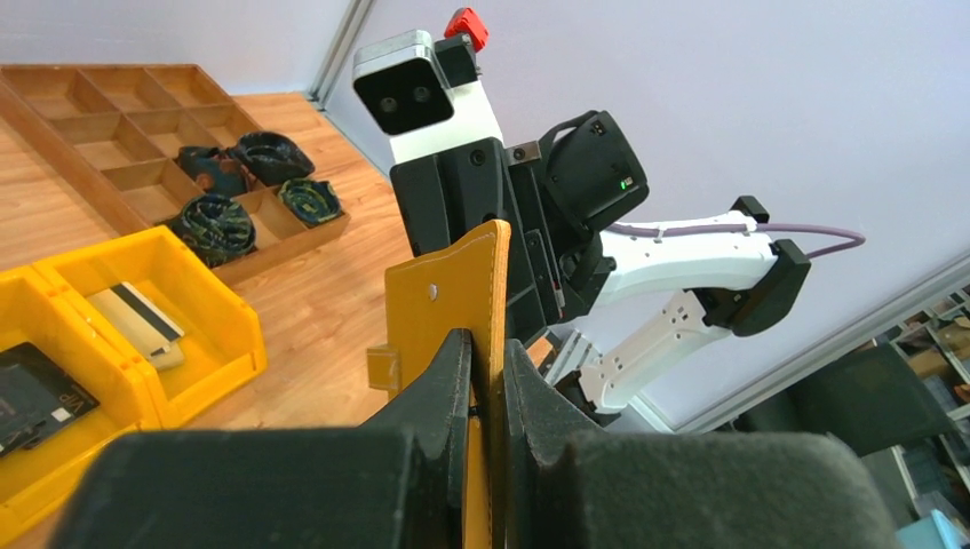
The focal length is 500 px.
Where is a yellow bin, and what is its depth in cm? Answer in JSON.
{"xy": [146, 260], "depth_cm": 51.8}
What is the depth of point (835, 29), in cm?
67.4
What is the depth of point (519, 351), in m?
0.124
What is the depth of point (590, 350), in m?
1.005
